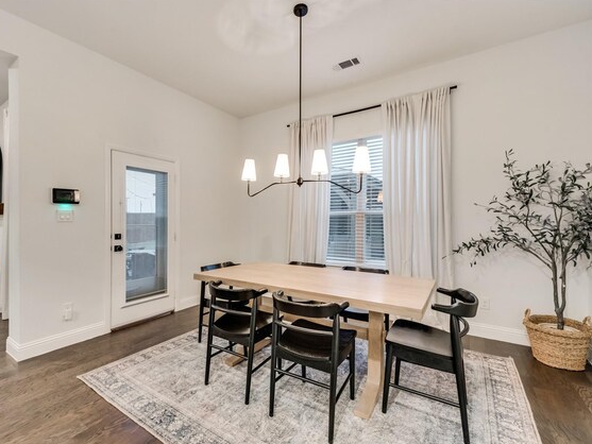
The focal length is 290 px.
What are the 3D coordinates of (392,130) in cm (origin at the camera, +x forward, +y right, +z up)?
(359, 118, 113)

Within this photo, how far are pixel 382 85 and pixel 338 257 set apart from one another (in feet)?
7.68

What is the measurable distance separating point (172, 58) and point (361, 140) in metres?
2.53

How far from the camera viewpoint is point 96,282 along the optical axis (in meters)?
3.05

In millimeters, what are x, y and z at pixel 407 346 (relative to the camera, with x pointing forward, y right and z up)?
(1872, 703, -794)

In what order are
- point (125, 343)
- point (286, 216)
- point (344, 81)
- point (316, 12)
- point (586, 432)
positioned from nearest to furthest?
point (586, 432) < point (316, 12) < point (125, 343) < point (344, 81) < point (286, 216)

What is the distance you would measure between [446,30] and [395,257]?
2.39 m

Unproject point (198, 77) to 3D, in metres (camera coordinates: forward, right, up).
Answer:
(3.59, -1.26, 1.86)

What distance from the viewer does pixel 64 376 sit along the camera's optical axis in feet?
7.42

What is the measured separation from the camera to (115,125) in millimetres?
3209

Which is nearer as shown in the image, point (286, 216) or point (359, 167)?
point (359, 167)

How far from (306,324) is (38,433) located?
1813 mm

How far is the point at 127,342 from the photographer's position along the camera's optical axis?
294cm

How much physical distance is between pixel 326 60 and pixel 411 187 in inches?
69.3

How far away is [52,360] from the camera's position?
2.51 m

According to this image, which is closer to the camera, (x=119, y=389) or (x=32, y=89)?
(x=119, y=389)

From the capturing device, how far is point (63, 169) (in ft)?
9.09

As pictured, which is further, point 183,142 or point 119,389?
point 183,142

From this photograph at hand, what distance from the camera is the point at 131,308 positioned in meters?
3.40

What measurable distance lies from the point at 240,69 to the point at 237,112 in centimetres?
138

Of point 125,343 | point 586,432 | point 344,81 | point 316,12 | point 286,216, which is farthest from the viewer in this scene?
point 286,216

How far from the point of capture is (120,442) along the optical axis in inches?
64.1

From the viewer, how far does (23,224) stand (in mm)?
2501
